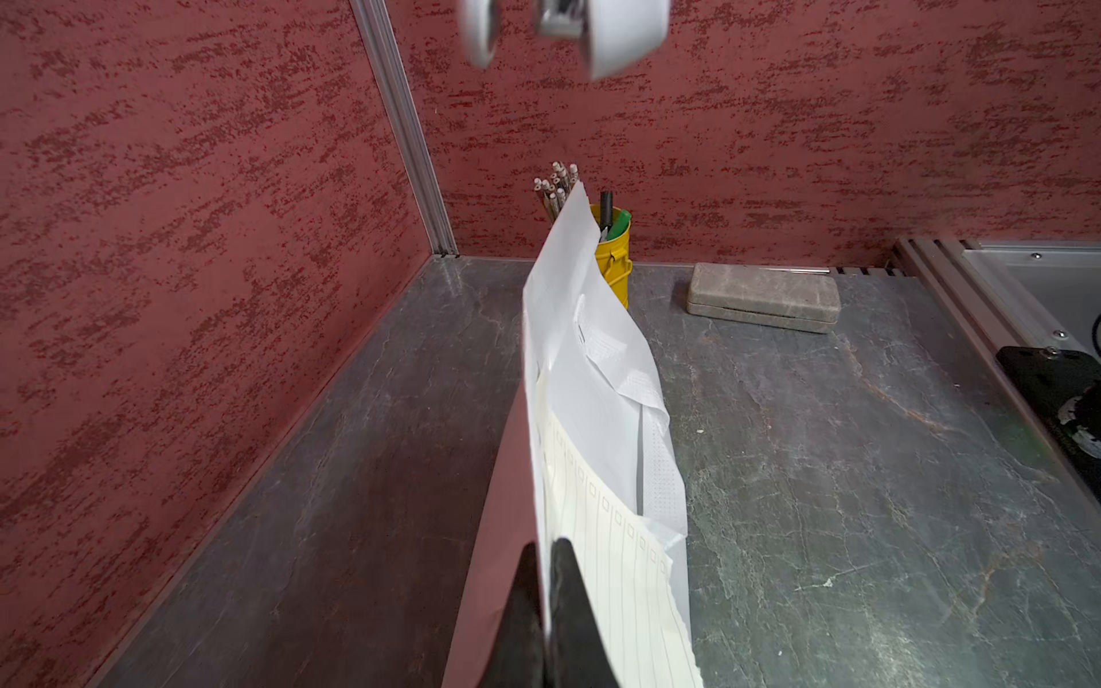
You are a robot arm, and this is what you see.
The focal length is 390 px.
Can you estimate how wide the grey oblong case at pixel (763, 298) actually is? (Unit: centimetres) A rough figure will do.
About 7 centimetres.
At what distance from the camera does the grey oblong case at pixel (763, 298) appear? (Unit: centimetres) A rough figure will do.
About 46 centimetres.
